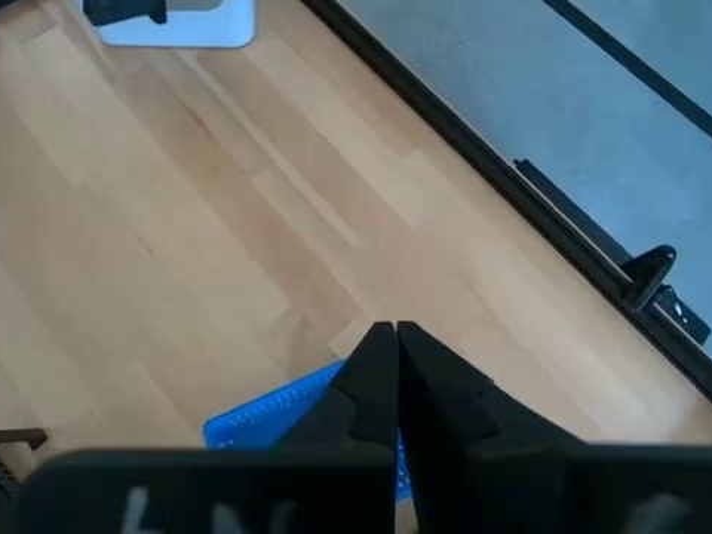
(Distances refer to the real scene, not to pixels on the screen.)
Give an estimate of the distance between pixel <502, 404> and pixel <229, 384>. 39.5 cm
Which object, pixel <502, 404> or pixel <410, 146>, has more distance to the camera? Pixel <410, 146>
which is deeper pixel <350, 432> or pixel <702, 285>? Pixel <702, 285>
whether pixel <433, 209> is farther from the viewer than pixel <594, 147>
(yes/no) No
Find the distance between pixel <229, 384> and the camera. 42.9 cm
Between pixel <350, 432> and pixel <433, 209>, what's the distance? 46.1 cm
